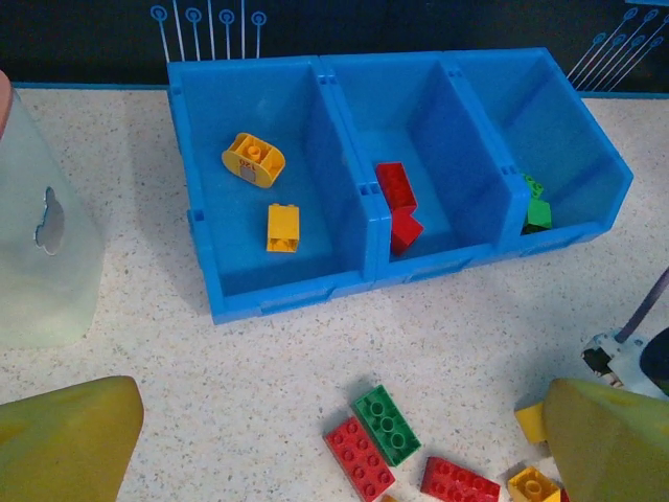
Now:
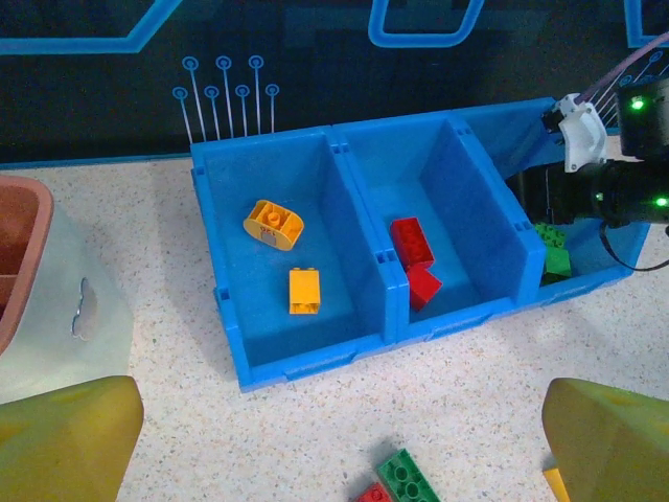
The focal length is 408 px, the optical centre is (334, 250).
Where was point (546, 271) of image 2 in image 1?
[527, 222]
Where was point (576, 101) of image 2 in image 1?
moved
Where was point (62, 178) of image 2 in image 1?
[26, 100]
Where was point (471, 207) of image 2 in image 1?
[459, 152]
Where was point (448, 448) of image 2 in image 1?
[424, 387]
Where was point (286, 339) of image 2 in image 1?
[265, 276]
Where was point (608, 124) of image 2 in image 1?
[599, 85]
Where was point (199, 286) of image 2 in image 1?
[175, 219]
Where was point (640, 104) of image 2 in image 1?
moved
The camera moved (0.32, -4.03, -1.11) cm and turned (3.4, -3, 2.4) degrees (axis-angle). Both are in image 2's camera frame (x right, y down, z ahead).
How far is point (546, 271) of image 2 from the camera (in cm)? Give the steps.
In image 1: (527, 222)
Lens distortion: small
With the camera's turn undone = (527, 222) rotated by (-3.4, 3, -2.4) degrees = (552, 237)
Disparity in y = 237 − 271 = -34 px
Pixels from centre = 237 − 250 = -13 px
Depth = (focal length × move down − pixels from centre × move ahead) / disparity = (408 × (-4.03) − (-13) × (-1.11)) / (-34) = (-1644.24 − 14.43) / (-34) = -1658.67 / (-34) = 48.8 cm
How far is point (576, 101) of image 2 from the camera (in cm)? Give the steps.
In image 1: it moved, so can't triangulate
Estimated depth ≈ 41.6 cm
